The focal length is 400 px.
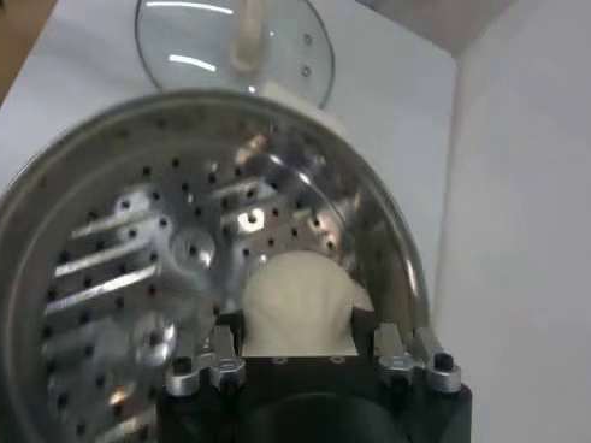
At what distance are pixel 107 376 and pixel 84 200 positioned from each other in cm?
13.2

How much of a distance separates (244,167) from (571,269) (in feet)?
1.191

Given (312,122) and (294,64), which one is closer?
(312,122)

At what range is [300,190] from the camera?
1.181 feet

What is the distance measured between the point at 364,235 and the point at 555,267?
0.844 feet

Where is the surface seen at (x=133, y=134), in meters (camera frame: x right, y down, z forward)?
(-0.124, -0.066, 0.298)

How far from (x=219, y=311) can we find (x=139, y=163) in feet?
0.452

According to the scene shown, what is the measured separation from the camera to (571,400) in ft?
1.271

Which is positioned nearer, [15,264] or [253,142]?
[15,264]

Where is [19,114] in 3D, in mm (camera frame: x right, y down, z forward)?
(-311, -120, 435)

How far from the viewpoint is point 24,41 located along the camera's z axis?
48.64 inches

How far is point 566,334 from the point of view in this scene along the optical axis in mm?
413

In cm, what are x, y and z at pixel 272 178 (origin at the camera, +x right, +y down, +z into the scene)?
(-2.1, -3.8, 35.6)

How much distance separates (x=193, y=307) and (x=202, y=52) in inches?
14.84

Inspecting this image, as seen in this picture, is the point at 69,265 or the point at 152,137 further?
the point at 152,137

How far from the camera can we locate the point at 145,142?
1.047 ft

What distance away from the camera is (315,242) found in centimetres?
35.5

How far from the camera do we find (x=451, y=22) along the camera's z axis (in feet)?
2.598

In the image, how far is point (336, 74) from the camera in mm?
611

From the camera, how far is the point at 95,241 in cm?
29.5

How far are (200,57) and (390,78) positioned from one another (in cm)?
30.5

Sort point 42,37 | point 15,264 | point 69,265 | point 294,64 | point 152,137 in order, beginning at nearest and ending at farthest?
1. point 15,264
2. point 69,265
3. point 152,137
4. point 42,37
5. point 294,64

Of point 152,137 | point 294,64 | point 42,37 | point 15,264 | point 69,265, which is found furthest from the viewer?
point 294,64
